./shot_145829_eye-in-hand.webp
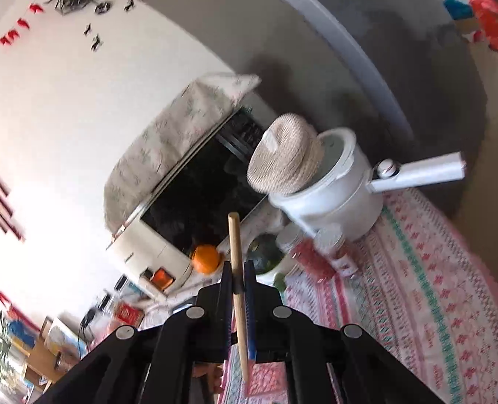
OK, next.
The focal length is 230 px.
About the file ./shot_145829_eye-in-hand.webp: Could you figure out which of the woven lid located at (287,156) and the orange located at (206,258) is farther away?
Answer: the orange
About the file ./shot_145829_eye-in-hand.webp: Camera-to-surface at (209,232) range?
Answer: 27.0 inches
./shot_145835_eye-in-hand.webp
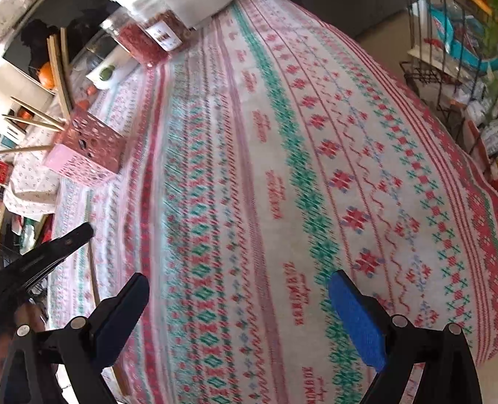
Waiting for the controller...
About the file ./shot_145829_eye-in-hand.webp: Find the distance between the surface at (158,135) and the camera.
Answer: 22.2 inches
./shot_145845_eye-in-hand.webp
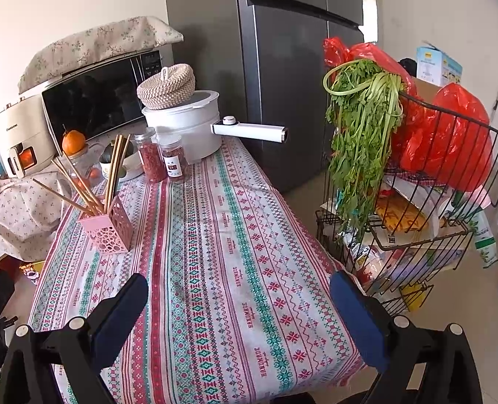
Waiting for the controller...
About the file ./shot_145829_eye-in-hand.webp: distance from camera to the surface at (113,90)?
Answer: 30.8 inches
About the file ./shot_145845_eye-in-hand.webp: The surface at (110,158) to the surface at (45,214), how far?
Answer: 15.7 inches
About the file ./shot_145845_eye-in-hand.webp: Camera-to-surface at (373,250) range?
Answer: 13.6 inches
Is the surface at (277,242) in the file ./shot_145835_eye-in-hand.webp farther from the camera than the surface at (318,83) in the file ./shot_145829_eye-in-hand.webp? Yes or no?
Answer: no
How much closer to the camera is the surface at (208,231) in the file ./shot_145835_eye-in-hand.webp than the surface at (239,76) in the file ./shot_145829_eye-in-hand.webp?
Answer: 14.3 inches
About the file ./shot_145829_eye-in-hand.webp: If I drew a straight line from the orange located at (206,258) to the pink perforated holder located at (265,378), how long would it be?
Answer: 13.9 inches
